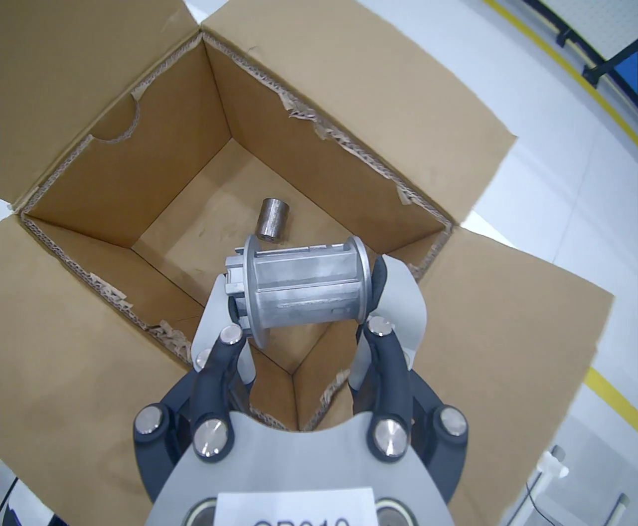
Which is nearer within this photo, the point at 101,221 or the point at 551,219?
the point at 101,221

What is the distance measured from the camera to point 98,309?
17.1 centimetres

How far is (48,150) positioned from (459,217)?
0.348m

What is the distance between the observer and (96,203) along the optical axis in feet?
0.779

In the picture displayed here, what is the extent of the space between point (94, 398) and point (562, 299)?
33.5cm

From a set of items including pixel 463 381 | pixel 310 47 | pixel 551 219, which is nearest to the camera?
pixel 463 381

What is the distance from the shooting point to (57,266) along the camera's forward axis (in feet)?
0.566

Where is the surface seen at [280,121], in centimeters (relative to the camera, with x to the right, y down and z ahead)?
(-3.1, -14.7, 24.5)

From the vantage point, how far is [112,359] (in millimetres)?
165

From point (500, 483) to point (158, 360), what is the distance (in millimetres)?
237

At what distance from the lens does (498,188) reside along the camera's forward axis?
113.5 centimetres

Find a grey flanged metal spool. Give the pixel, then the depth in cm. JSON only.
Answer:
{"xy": [299, 282], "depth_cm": 10.6}

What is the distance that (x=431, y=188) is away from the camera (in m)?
0.213

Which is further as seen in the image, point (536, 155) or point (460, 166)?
point (536, 155)

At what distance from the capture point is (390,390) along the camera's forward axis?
67 millimetres

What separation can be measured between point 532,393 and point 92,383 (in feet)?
0.957

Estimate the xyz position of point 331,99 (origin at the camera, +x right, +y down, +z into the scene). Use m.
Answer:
(0.019, -0.149, 0.211)

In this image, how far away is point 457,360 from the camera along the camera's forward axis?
0.560ft
